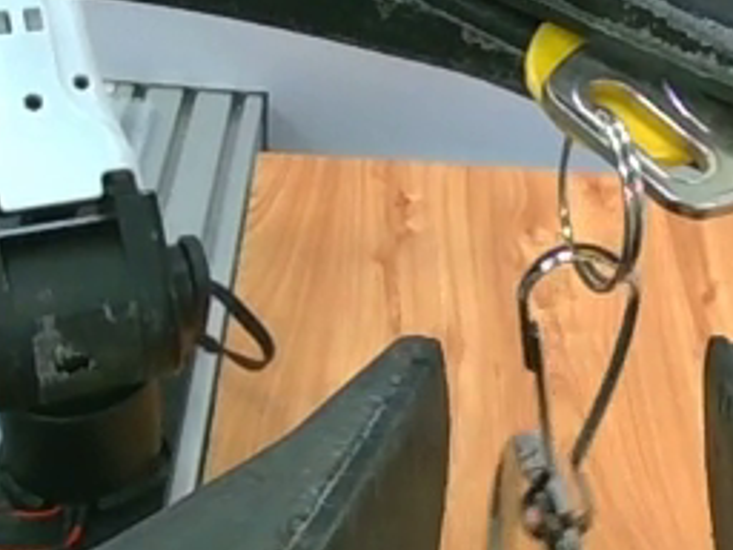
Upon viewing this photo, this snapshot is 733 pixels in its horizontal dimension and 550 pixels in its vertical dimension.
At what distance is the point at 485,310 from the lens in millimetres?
652

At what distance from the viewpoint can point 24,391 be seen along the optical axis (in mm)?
456

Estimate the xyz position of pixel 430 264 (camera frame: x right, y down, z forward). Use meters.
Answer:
(0.038, -0.006, 0.679)

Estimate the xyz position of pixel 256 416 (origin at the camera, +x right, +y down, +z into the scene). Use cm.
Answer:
(-4.8, 6.5, 59.1)

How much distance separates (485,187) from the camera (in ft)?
2.418

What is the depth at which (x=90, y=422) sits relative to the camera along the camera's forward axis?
0.498m

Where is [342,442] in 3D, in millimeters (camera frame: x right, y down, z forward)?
(-2, 15, 111)

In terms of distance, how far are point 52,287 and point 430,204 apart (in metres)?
0.311

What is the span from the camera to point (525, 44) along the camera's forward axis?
5.09 inches

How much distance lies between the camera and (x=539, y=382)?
0.609 meters

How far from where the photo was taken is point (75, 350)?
453 mm

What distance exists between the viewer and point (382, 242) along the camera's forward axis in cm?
69.2

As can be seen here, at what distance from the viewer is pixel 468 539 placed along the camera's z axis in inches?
21.23
